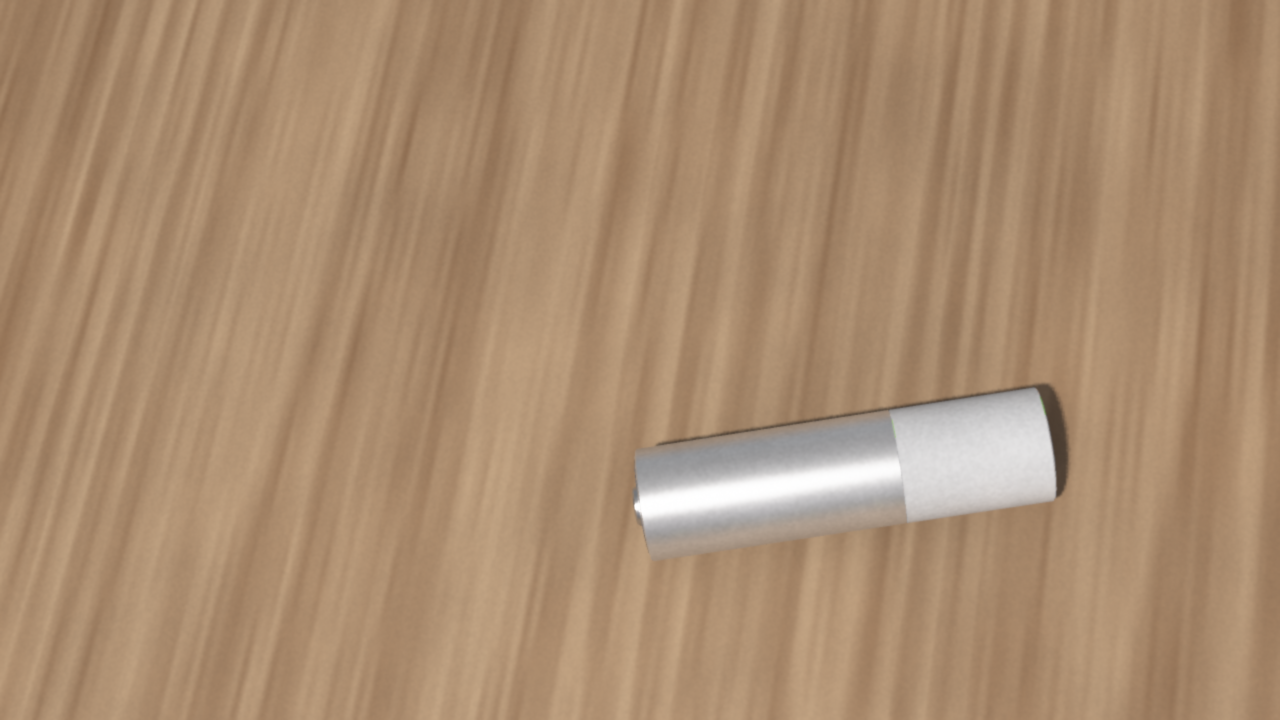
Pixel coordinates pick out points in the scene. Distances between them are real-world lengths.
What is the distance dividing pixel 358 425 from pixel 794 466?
79 mm

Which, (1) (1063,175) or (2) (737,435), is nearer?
(2) (737,435)

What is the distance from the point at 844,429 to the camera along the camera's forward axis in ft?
1.02

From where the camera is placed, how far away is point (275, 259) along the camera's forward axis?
354 millimetres

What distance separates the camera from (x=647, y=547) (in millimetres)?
314

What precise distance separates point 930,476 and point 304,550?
0.11 m

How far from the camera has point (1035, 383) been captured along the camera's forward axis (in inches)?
12.92

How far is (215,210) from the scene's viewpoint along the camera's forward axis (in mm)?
359

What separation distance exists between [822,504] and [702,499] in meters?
0.02

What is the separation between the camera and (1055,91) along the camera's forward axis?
346mm

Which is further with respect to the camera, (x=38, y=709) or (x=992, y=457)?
(x=38, y=709)

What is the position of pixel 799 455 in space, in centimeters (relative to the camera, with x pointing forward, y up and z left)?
(31.0, -1.5, -2.5)

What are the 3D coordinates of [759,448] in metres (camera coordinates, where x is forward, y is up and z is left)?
(0.312, -0.014, -0.019)

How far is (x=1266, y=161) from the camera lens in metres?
0.34

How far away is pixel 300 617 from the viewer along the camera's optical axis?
33.0cm

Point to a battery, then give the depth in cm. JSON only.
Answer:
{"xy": [844, 474], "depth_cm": 30.8}

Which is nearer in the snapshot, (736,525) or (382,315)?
(736,525)
